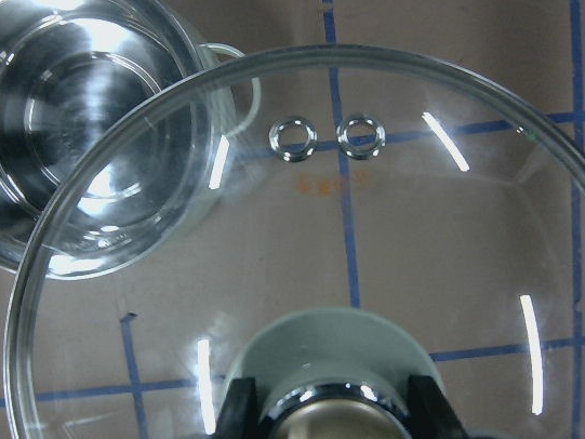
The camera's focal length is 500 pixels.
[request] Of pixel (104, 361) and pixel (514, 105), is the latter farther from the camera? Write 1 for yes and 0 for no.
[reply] 0
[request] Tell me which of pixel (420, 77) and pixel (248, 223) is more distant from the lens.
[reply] pixel (248, 223)
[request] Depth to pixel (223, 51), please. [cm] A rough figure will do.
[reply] 37
